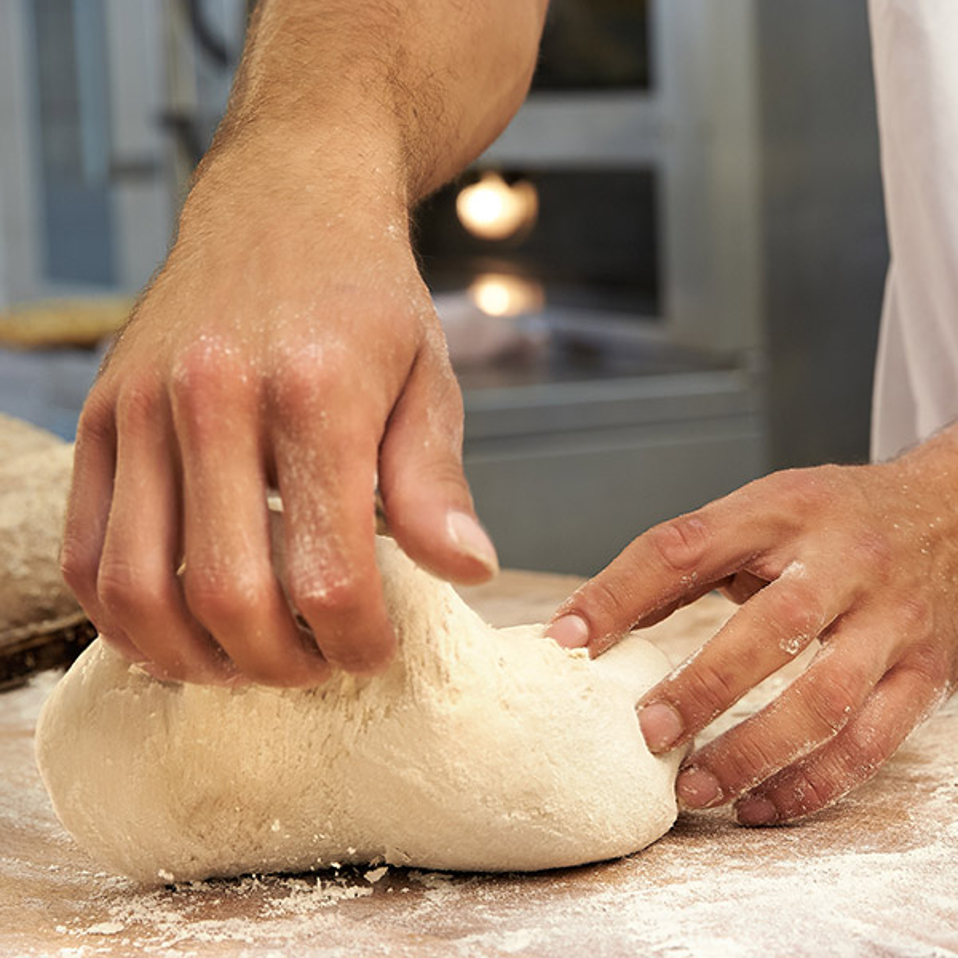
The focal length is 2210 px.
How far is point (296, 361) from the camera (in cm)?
56.3
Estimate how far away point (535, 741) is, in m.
0.665
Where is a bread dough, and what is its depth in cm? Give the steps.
Location: (368, 754)
Edge pixels: (42, 773), (674, 754)
Apparent span = √((674 − 42)² + (773 − 754)²) = 632 px
True span ≈ 19.0 cm
Depth = focal length × true span / apparent span = 2210 × 19.0 / 632 = 66.4 cm
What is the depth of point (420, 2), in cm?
79.7
